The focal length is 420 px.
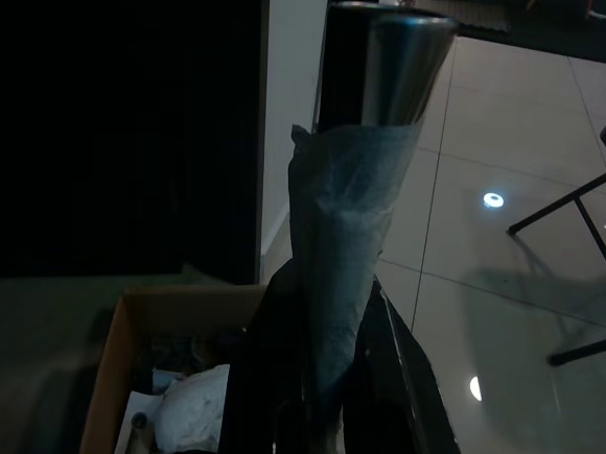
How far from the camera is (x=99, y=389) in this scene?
574 millimetres

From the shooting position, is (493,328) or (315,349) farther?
(493,328)

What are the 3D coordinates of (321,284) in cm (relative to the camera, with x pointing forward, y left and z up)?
(6.3, -0.3, -0.9)

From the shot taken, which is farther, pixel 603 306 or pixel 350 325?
pixel 603 306

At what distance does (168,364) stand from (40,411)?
253 mm

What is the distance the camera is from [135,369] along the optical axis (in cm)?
70.7

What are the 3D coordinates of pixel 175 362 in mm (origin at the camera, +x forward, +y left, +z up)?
(728, 225, -239)

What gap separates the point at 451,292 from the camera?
981 millimetres

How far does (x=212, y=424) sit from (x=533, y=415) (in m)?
0.624

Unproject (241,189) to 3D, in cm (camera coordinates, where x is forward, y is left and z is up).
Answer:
(74.1, 10.9, 6.6)

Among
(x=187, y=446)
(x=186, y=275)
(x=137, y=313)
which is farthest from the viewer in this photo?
(x=186, y=275)

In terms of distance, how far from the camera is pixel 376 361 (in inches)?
2.71

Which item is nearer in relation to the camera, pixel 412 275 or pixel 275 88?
pixel 275 88

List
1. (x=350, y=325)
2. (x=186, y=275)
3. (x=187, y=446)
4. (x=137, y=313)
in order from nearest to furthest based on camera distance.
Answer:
(x=350, y=325)
(x=187, y=446)
(x=137, y=313)
(x=186, y=275)

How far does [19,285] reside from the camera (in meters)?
0.869

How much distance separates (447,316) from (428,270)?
12.7 cm

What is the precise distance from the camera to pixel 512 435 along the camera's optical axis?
2.601 feet

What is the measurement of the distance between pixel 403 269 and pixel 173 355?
0.560 metres

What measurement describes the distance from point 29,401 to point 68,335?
128mm

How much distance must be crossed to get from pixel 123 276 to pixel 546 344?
36.52 inches

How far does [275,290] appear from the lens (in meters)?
0.078

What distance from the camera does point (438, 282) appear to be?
99.7 centimetres

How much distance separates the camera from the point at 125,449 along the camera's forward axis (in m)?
0.610
